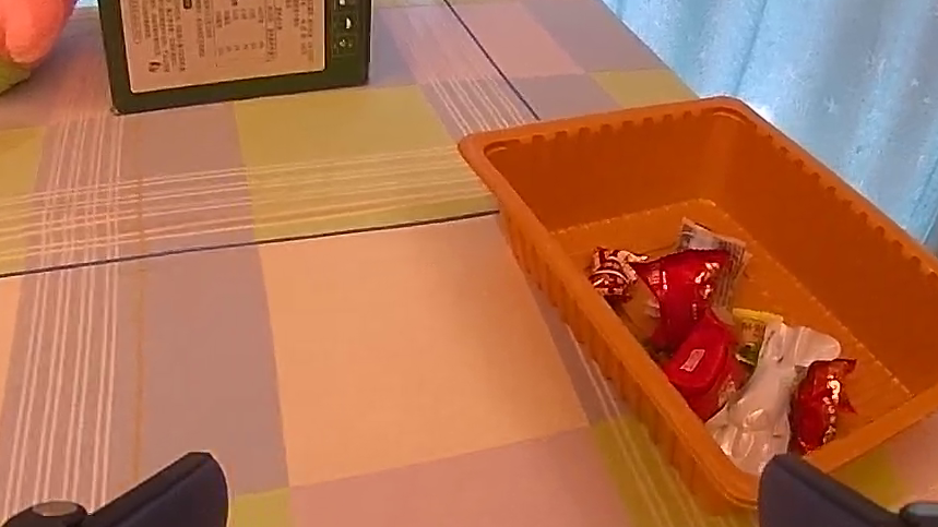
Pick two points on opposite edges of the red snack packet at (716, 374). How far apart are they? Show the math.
Actual span ≈ 3.6 cm
Edges: (683, 341), (735, 392)
Span in pixels = sqrt((735 - 683)^2 + (392 - 341)^2) = 73 px
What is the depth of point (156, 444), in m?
0.351
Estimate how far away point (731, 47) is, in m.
0.954
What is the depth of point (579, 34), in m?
0.746
